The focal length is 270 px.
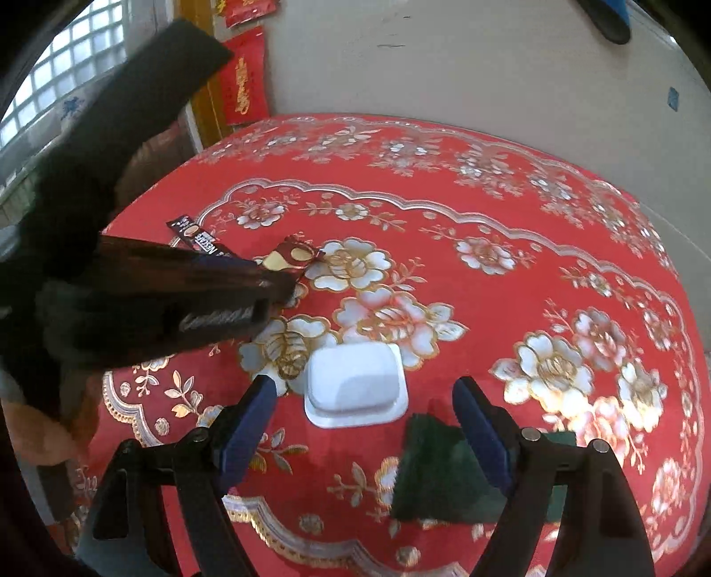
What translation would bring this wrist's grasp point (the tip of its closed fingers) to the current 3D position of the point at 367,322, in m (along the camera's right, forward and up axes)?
(0.002, 0.035, 0.027)

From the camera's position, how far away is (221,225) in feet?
0.765

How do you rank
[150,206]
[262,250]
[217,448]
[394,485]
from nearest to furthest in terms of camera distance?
1. [217,448]
2. [394,485]
3. [262,250]
4. [150,206]

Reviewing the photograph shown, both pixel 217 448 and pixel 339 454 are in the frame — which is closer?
pixel 217 448

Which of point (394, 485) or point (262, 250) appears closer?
point (394, 485)

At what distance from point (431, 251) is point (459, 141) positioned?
28.6 centimetres

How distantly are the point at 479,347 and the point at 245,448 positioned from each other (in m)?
0.133

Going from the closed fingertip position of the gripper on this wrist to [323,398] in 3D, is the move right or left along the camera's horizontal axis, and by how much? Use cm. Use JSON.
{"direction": "left", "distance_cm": 1.9}

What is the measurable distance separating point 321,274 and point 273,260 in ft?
0.117

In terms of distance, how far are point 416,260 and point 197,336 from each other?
6.27 inches

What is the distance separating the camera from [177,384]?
5.47 inches

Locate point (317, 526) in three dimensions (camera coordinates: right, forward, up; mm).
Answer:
(-21, 96, -103)

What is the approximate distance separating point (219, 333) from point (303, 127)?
19.01 inches

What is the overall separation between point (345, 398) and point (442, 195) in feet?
0.722

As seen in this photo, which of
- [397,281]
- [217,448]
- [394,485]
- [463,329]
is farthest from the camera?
[397,281]

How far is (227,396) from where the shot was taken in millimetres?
136

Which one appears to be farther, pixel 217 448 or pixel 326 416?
pixel 326 416

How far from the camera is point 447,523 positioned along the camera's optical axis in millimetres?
94

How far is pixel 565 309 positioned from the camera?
163 mm

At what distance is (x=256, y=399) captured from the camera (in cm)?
9.2

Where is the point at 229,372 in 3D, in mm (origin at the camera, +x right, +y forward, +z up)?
(-78, 145, -40)

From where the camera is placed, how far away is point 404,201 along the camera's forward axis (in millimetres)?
242

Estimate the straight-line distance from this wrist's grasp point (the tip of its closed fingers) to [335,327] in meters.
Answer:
0.044

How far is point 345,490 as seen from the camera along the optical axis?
10.7cm

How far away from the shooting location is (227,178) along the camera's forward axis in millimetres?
303

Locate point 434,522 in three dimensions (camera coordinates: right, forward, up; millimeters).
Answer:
(34, 95, -102)

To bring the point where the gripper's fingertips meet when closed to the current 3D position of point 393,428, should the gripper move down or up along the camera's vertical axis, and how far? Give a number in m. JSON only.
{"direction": "down", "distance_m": 0.024}
